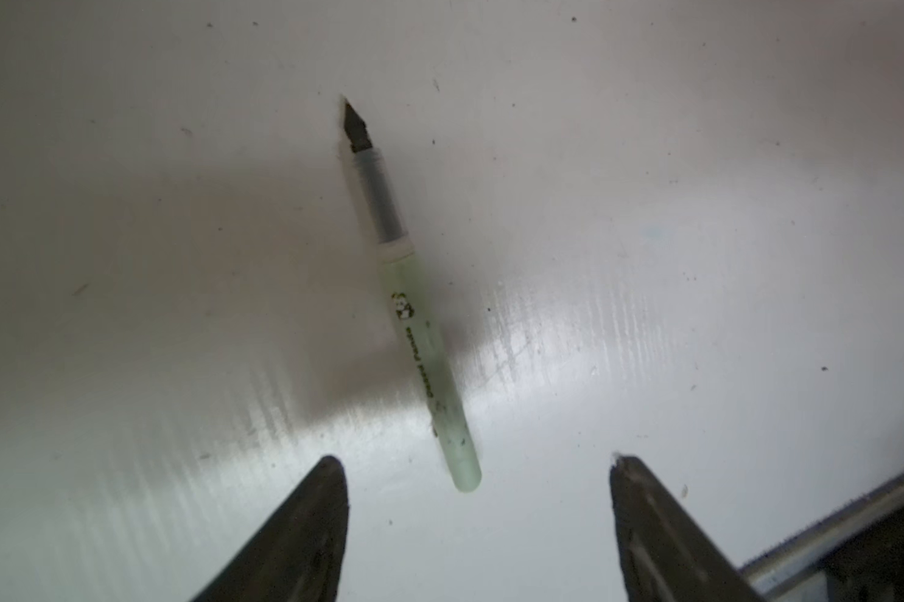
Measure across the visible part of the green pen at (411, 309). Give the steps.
Actual size ≈ 13.0 cm
Opposite edges: (350, 105), (467, 491)
Size in the image = √((467 − 350)² + (491 − 105)²) = 403 px
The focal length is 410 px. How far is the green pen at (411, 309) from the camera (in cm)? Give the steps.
Depth = focal length × actual size / size in the image = 410 × 13.0 / 403 = 13.2 cm
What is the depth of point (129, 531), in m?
0.120
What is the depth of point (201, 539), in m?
0.126
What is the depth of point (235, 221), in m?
0.119
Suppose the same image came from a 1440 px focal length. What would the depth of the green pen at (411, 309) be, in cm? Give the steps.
Depth = focal length × actual size / size in the image = 1440 × 13.0 / 403 = 46.5 cm
